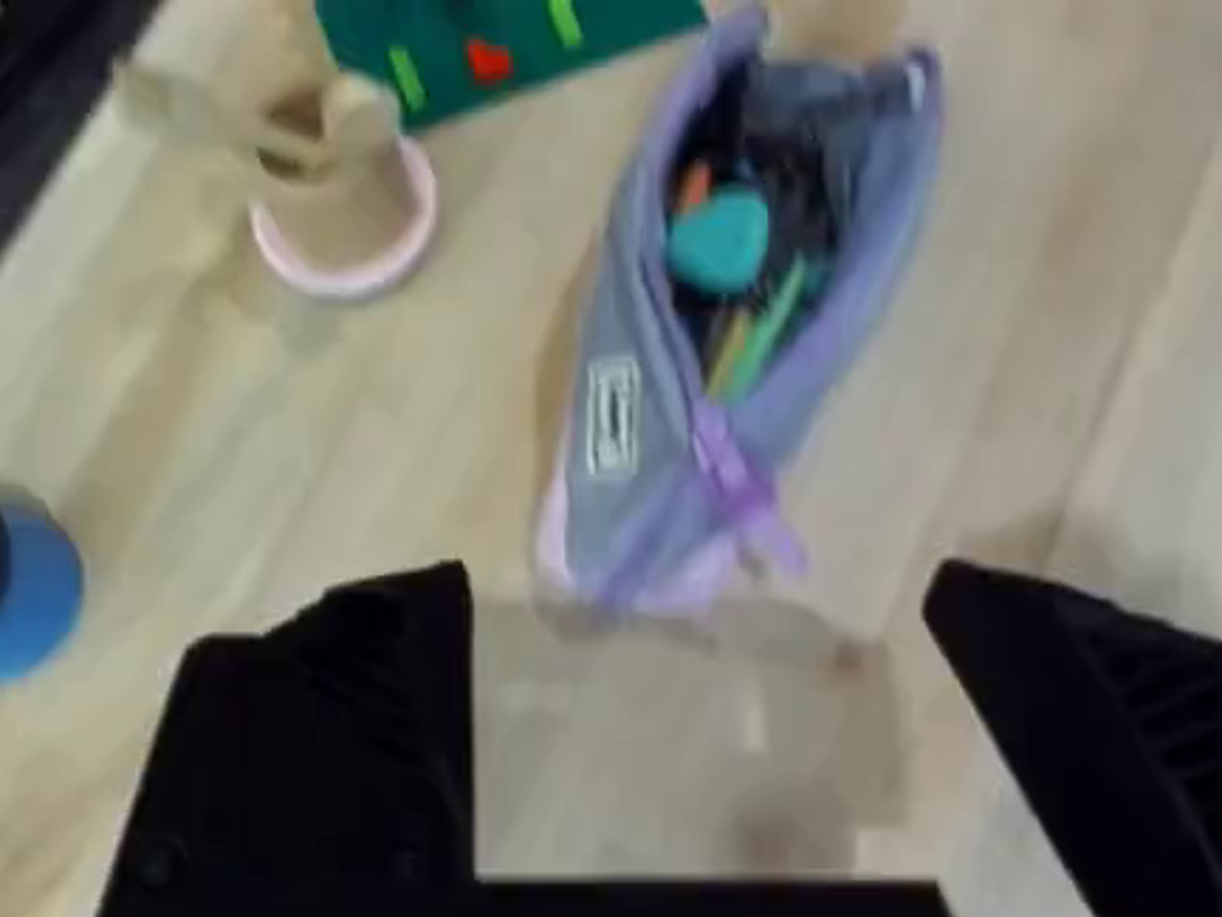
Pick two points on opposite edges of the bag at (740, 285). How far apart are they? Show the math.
Physical span ≈ 21.8 cm
Edge pixels: (634, 608), (815, 62)
Apparent span = √((815 - 634)² + (608 - 62)²) = 575 px
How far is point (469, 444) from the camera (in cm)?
41.9
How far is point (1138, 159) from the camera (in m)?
0.419
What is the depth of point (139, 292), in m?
0.452
